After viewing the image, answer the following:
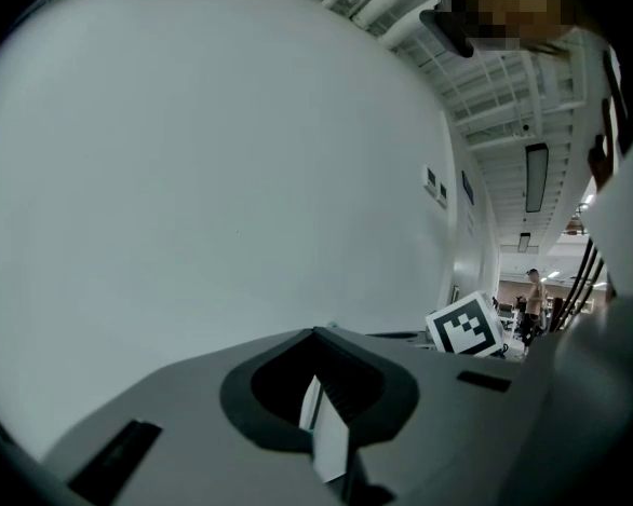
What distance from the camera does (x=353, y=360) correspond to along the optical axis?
69mm

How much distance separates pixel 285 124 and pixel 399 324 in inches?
22.13

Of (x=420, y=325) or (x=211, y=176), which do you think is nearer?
(x=211, y=176)

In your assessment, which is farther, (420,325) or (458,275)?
(458,275)

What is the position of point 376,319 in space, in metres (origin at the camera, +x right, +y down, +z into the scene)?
(0.148, 0.166, 0.375)

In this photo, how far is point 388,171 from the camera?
1.247 feet

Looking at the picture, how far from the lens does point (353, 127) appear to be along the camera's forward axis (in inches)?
12.62

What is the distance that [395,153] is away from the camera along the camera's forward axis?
398 mm

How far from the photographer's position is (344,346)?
7.9 cm

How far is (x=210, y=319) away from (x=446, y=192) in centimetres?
91.3

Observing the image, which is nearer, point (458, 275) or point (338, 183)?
point (338, 183)

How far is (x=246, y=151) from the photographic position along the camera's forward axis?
8.53 inches

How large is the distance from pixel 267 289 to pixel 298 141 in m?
0.264

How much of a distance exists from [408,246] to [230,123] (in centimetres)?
50.1

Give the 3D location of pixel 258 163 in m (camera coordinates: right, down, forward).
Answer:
(-0.091, -0.142, 0.228)

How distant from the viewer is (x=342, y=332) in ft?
0.323

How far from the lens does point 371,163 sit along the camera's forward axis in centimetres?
34.8
